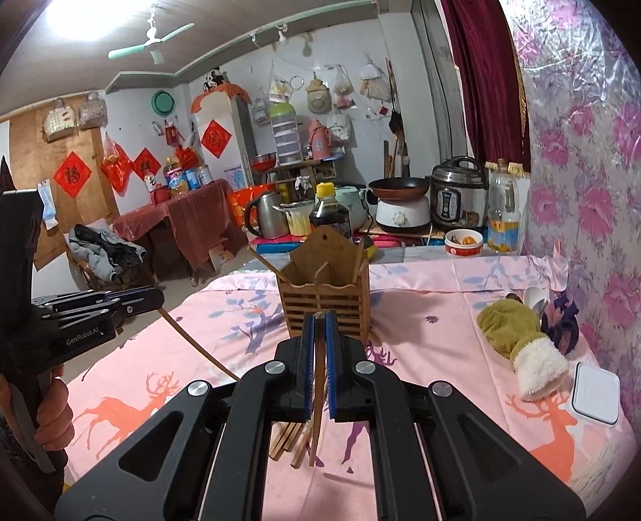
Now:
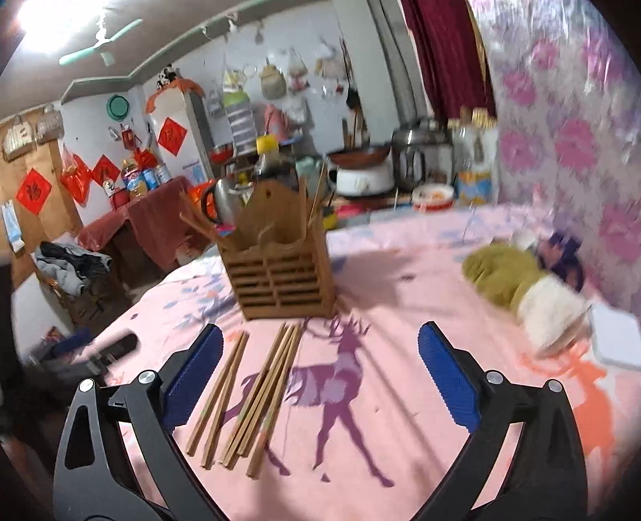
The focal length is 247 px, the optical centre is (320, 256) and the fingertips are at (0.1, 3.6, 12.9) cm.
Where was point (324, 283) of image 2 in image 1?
[364, 320]
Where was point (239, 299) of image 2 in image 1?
[288, 322]
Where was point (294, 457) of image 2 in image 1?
[328, 454]
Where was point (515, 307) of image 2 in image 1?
[512, 358]
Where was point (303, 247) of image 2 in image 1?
[352, 290]
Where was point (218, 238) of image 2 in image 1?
[277, 271]
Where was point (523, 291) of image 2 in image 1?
[520, 346]
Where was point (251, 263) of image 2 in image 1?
[305, 296]
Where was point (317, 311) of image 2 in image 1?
[354, 338]
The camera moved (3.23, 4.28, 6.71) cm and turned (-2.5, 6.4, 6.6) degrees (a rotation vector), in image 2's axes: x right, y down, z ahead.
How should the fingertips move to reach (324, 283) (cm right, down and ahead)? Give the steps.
Match in image 1: (364, 320)
Lens distortion: too large to triangulate
Depth by eye ≈ 32.6 cm
Right of the camera = (x − centre x) × depth / focal length = (324 − 320) × 32.6 / 247 = 0.5 cm
Down from the camera = (y − centre y) × depth / focal length = (283 − 256) × 32.6 / 247 = 3.6 cm
Offset = (right, down, depth) − fingertips = (0.5, 3.6, 32.6) − (0.1, 3.6, 12.9) = (0.4, 0.0, 19.7) cm
Would the fingertips close on that exact spot? no
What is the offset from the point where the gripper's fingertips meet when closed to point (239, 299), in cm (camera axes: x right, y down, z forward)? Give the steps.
Match in image 1: (288, 322)
Lens distortion: too large to triangulate
Depth by eye ≈ 36.1 cm
Right of the camera ≈ -12.5 cm
Down from the camera ≈ 6.7 cm
Offset = (right, down, depth) − fingertips = (-12.5, 6.7, 36.1) − (0.1, 3.6, 12.9) = (-12.6, 3.1, 23.2) cm
Would the fingertips close on that exact spot? no
